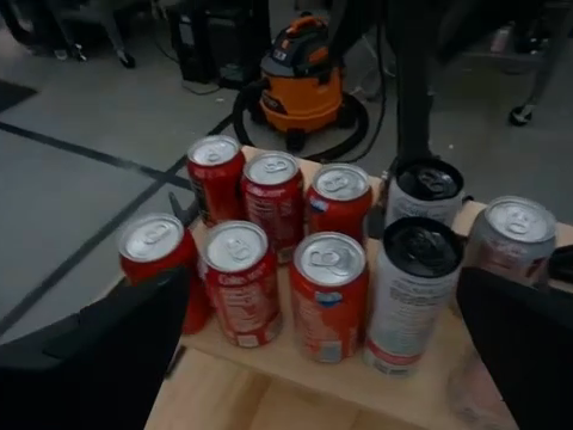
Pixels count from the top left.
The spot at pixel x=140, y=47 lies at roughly 3.51m from the camera.
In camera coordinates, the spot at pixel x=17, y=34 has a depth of 3.39m.
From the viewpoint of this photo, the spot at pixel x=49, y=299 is 1.62m away.
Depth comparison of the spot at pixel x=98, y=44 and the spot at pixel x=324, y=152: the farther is the spot at pixel x=98, y=44.
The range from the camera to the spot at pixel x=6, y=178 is 2.23m.
